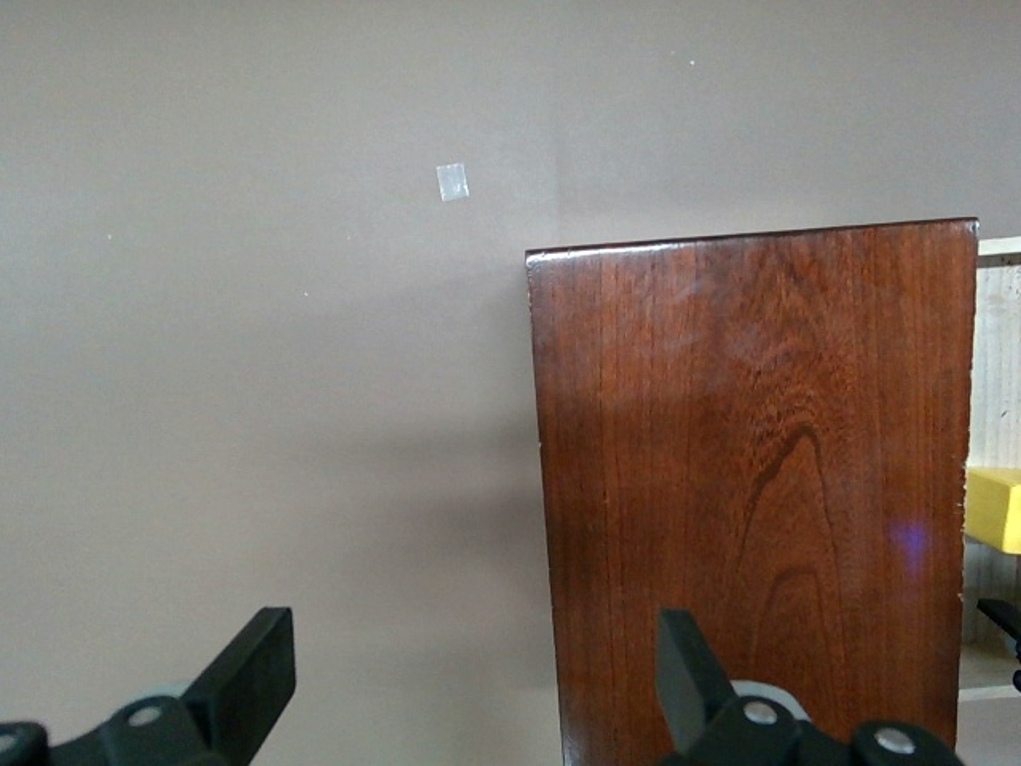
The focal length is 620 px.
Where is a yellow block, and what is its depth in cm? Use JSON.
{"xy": [994, 487], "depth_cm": 42.7}
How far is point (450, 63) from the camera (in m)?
0.52
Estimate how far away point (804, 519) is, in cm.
37.2
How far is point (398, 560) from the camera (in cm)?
59.8
